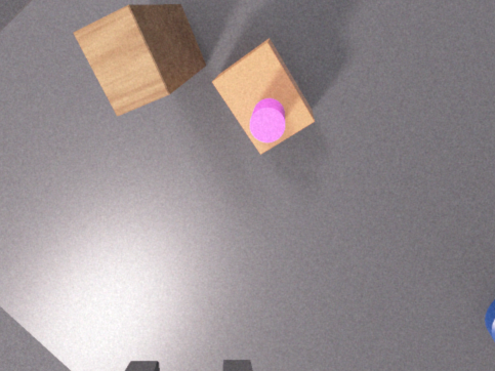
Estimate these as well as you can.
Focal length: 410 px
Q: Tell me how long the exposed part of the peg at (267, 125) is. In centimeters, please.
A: 3
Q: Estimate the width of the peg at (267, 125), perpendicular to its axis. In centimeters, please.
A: 3
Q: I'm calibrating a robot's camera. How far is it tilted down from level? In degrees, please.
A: 66
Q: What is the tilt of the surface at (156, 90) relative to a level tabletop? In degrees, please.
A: 0
